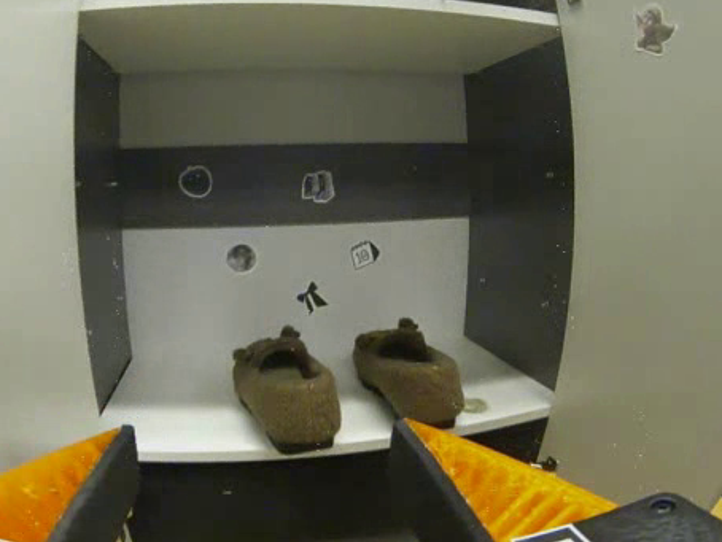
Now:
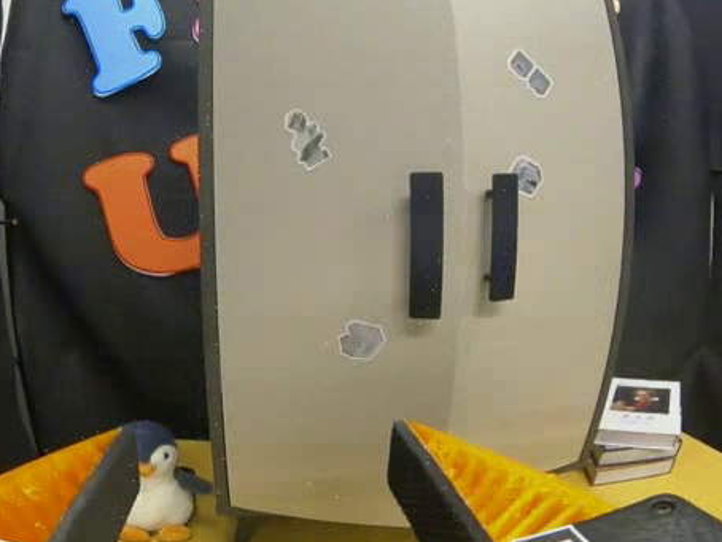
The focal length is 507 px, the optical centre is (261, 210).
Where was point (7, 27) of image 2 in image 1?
out of view
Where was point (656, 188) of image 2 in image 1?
hidden
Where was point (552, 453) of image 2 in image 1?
hidden
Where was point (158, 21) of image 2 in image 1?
hidden
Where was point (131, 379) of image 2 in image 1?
hidden
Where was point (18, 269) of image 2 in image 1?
out of view
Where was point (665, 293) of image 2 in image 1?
hidden
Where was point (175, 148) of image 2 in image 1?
hidden
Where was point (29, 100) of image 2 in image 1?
out of view
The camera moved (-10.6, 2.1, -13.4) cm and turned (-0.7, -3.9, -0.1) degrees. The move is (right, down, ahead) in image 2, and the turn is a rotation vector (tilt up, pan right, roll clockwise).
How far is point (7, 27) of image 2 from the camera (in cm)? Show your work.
Match in image 1: out of view, so can't triangulate
Estimated depth ≈ 107.9 cm
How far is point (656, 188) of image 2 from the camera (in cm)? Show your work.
Match in image 1: hidden, so can't triangulate
Estimated depth ≈ 100.9 cm
